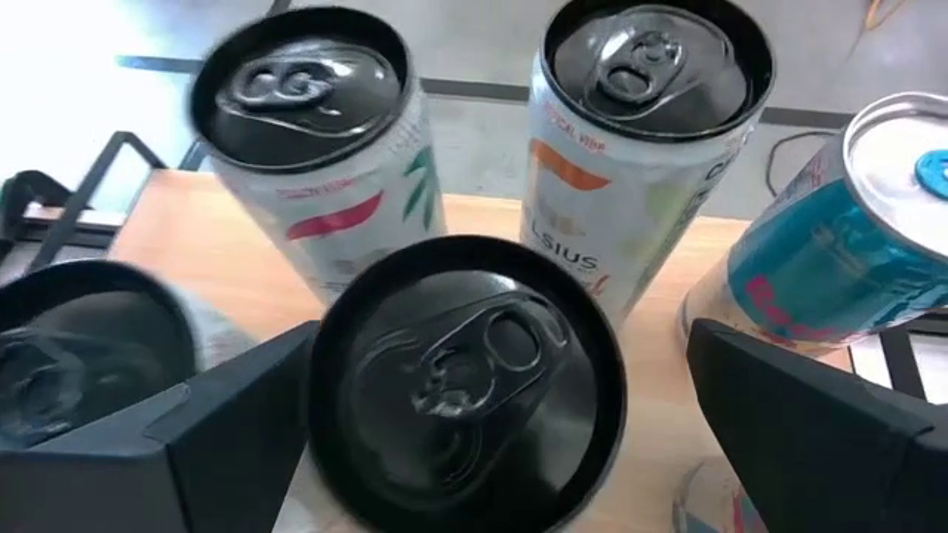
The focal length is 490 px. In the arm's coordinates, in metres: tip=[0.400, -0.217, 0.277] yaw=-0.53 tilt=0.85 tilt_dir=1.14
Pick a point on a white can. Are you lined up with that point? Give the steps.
White can: at (302, 133)
Spot straight below the gripper: (518, 348)
Offset right in the picture ~ -0.045 m
Offset up in the picture ~ 0.042 m
Picture right, in the arm's axes = (cos(yaw), sin(yaw)) = (cos(-0.53), sin(-0.53)) = (0.863, -0.506)
Picture up, in the arm's axes = (-sin(yaw), cos(yaw)) = (0.506, 0.863)
Move = offset right * picture right + offset up * picture up = -0.045 * (0.863, -0.506) + 0.042 * (0.506, 0.863) = (-0.018, 0.059) m
Target = tip + move = (0.400, -0.217) + (-0.018, 0.059) = (0.382, -0.158) m
Length of the move = sqrt((-0.018)**2 + 0.059**2) = 0.062 m
Lined up (within 0.02 m)? 0.062 >= 0.02, so no
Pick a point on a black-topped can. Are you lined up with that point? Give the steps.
Black-topped can: at (467, 376)
Spot straight below the gripper: (518, 348)
Offset right in the picture ~ -0.010 m
Offset up in the picture ~ -0.011 m
Picture right, in the arm's axes = (cos(yaw), sin(yaw)) = (cos(-0.53), sin(-0.53)) = (0.863, -0.506)
Picture up, in the arm's axes = (-sin(yaw), cos(yaw)) = (0.506, 0.863)
Move = offset right * picture right + offset up * picture up = -0.010 * (0.863, -0.506) + (-0.011) * (0.506, 0.863) = (-0.014, -0.004) m
Target = tip + move = (0.400, -0.217) + (-0.014, -0.004) = (0.386, -0.221) m
Length of the move = sqrt((-0.014)**2 + (-0.004)**2) = 0.015 m
Lined up (within 0.02 m)? 0.015 < 0.02, so yes
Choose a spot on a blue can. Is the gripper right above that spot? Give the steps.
Blue can: at (846, 222)
Spot straight below the gripper: (518, 348)
Offset right in the picture ~ 0.084 m
Offset up in the picture ~ 0.032 m
Picture right, in the arm's axes = (cos(yaw), sin(yaw)) = (cos(-0.53), sin(-0.53)) = (0.863, -0.506)
Picture up, in the arm's axes = (-sin(yaw), cos(yaw)) = (0.506, 0.863)
Move = offset right * picture right + offset up * picture up = 0.084 * (0.863, -0.506) + 0.032 * (0.506, 0.863) = (0.089, -0.015) m
Target = tip + move = (0.400, -0.217) + (0.089, -0.015) = (0.489, -0.232) m
Length of the move = sqrt(0.089**2 + (-0.015)**2) = 0.090 m
Lined up (within 0.02 m)? 0.090 >= 0.02, so no
